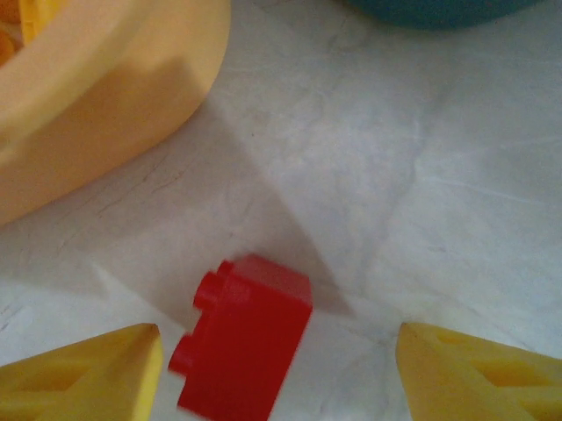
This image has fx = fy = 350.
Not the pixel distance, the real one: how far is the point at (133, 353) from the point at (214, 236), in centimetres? 3.8 cm
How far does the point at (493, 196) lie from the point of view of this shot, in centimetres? 9.8 cm
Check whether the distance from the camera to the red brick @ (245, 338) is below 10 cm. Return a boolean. True
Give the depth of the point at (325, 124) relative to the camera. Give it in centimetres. 10.0 cm
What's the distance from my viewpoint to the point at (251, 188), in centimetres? 10.2 cm
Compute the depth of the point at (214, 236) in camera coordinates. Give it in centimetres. 10.3 cm
